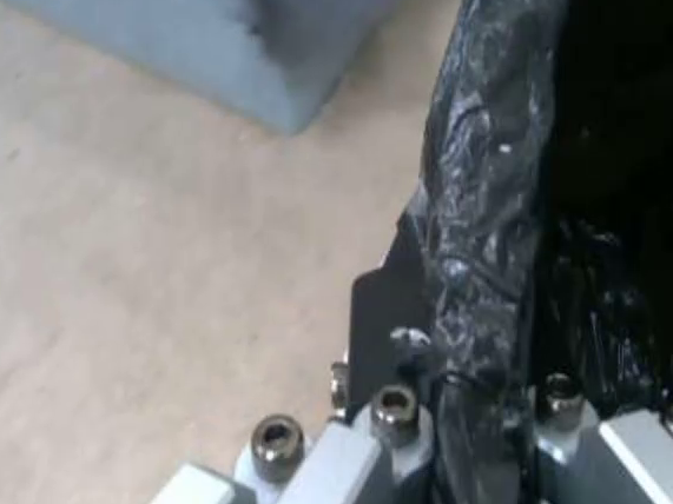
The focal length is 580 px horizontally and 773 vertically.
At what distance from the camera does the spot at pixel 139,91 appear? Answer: The depth is 69.8 centimetres.
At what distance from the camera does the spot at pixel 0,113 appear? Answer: The depth is 72.3 centimetres.
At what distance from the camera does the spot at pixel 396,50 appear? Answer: The depth is 66.2 centimetres.
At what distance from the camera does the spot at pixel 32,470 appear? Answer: The depth is 48.8 centimetres.
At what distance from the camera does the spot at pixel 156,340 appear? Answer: The depth is 52.8 centimetres.
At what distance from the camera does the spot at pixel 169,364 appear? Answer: The depth is 51.5 centimetres.
